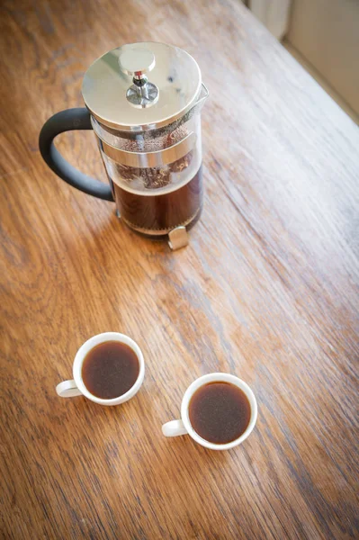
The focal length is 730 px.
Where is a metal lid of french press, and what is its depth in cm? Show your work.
Location: (141, 85)
Edge pixels: (83, 96), (200, 76)
Apparent size = √((200 − 83)² + (96 − 76)²) = 119 px
True size ≈ 11.1 cm
Distance = focal length × true size / apparent size = 730 × 11.1 / 119 = 68.1 cm
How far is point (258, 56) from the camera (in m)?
0.961
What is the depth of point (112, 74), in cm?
69.6
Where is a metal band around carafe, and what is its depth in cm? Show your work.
Location: (149, 156)
Edge pixels: (106, 155), (192, 148)
Apparent size = √((192 − 106)² + (155 − 148)²) = 86 px
True size ≈ 8.5 cm
Distance = focal length × true size / apparent size = 730 × 8.5 / 86 = 72.2 cm
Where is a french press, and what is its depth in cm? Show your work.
Location: (141, 138)
Edge pixels: (127, 44), (156, 237)
Apparent size = √((156 − 127)² + (237 − 44)²) = 195 px
True size ≈ 18.9 cm
Distance = focal length × true size / apparent size = 730 × 18.9 / 195 = 70.8 cm
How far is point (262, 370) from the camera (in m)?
0.766
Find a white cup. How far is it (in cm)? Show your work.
Location: (185, 418)
Edge pixels: (163, 433), (252, 392)
Apparent size = √((252 − 163)² + (433 − 392)²) = 98 px
True size ≈ 9.4 cm
Distance = focal length × true size / apparent size = 730 × 9.4 / 98 = 70.0 cm
